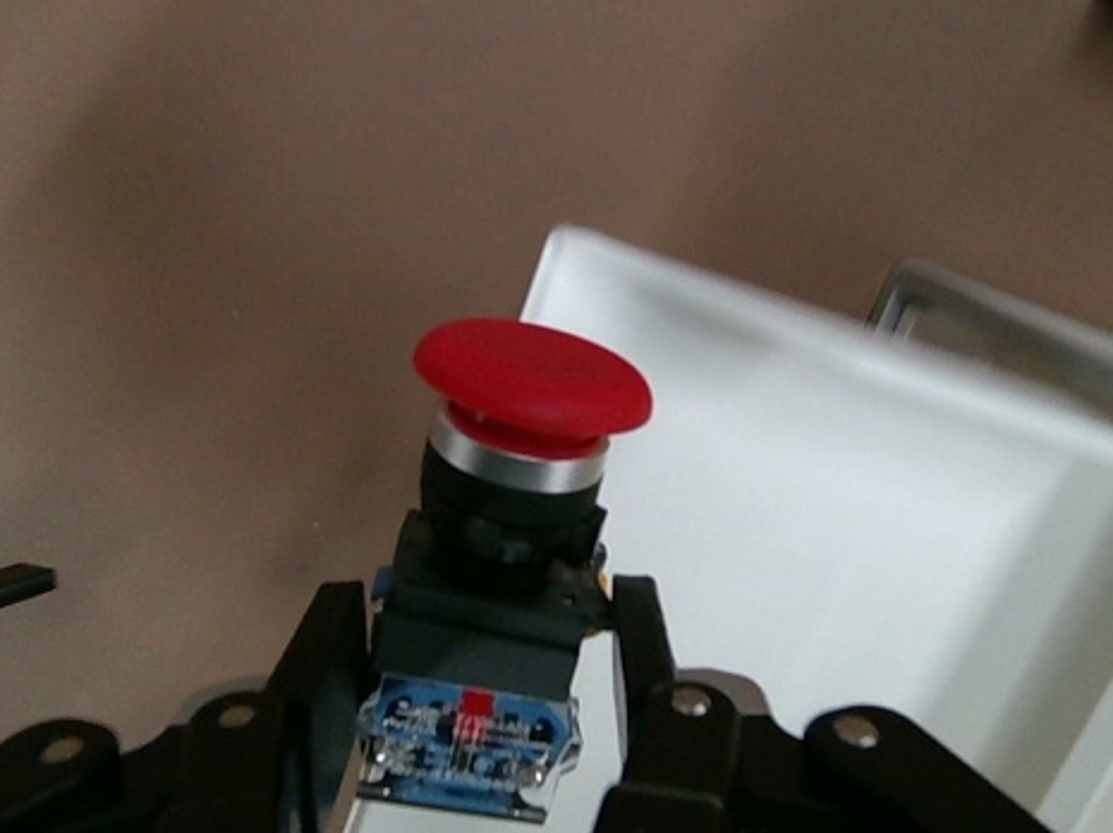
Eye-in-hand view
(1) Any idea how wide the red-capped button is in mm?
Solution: roughly 37 mm
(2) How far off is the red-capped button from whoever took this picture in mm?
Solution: Close to 139 mm.
